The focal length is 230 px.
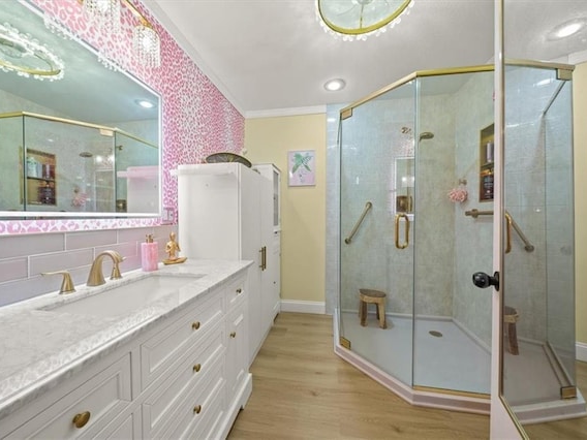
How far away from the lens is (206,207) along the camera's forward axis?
172 centimetres

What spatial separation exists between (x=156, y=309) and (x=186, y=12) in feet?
6.23

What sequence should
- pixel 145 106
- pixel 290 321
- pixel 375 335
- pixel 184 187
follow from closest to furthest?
1. pixel 145 106
2. pixel 184 187
3. pixel 375 335
4. pixel 290 321

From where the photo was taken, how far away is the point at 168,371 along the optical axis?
2.63 feet

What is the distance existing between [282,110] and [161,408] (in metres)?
3.00

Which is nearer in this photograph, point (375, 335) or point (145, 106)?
point (145, 106)

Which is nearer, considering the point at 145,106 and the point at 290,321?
the point at 145,106

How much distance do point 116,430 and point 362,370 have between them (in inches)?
67.8

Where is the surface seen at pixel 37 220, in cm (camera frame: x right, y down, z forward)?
(-102, 0, 93)

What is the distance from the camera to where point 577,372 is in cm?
66

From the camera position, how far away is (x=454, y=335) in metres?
2.28

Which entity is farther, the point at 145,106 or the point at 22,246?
the point at 145,106

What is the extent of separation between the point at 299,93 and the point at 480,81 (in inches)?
66.3

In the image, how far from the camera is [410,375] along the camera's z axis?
5.35 ft

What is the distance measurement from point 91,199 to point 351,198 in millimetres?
2246

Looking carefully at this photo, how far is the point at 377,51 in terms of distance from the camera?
6.36 feet

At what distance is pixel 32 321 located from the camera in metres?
0.68

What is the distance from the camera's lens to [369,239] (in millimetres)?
2658

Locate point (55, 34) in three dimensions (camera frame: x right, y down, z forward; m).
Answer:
(-1.03, -0.80, 1.00)

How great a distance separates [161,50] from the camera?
5.21ft

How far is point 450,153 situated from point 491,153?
0.46 m

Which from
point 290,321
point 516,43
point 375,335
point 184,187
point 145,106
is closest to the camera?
point 516,43

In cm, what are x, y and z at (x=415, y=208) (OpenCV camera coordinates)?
(112, -11, 211)
